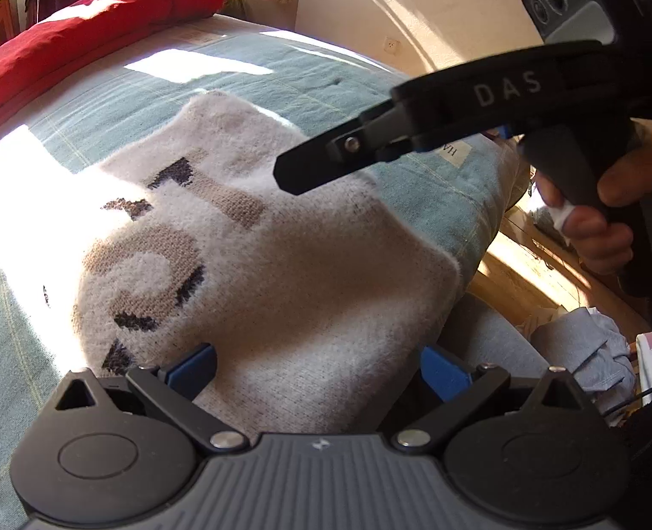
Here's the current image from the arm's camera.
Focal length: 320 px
camera distance: the crumpled grey-blue garment at (587, 346) less than the fuzzy white sweater at (281, 274)?
[A] Yes [B] No
B
Estimate how far from the lens the bed at (366, 95) is.
[A] 87.3 inches [B] 40.0 inches [C] 8.4 inches [D] 18.3 inches
D
Give the depth of the surface at (258, 46) relative to the camera.
[A] 6.7 inches [B] 21.7 inches [C] 12.0 inches
B
Find the depth of the surface at (358, 366).
[A] 1.4 inches [B] 0.6 inches [C] 6.4 inches [D] 3.0 inches
C
What's the distance to the surface at (456, 151) from the camera position?
[A] 4.1 inches [B] 16.6 inches [C] 8.3 inches
B
Find the real distance, not the image one, between the surface at (386, 305) and the crumpled grey-blue garment at (587, 346).
[A] 18.5 inches [B] 8.5 inches
A
When you look at this picture and think about how far things are from the camera, which would you say is nearer, the surface at (248, 143) or the surface at (386, 305)?
[A] the surface at (386, 305) [B] the surface at (248, 143)
A
the camera and the surface at (456, 42) more than 70 inches apart?
[A] Yes [B] No
B
